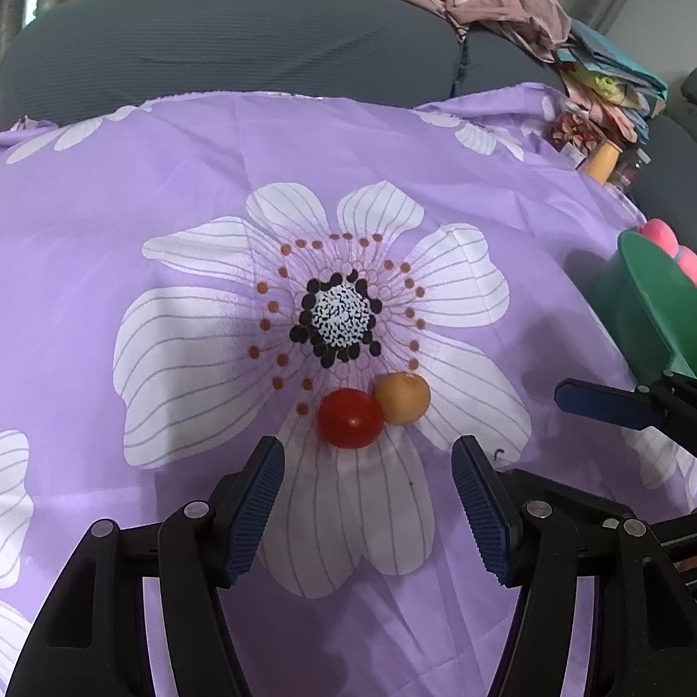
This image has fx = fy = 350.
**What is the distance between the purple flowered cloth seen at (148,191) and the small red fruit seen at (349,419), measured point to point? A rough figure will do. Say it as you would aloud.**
Two hundred sixteen millimetres

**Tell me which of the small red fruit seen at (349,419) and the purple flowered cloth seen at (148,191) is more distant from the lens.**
The purple flowered cloth

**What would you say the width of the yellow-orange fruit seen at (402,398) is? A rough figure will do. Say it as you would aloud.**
Twenty-five millimetres

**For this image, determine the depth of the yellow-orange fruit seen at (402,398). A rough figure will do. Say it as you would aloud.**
One hundred fifty-five millimetres

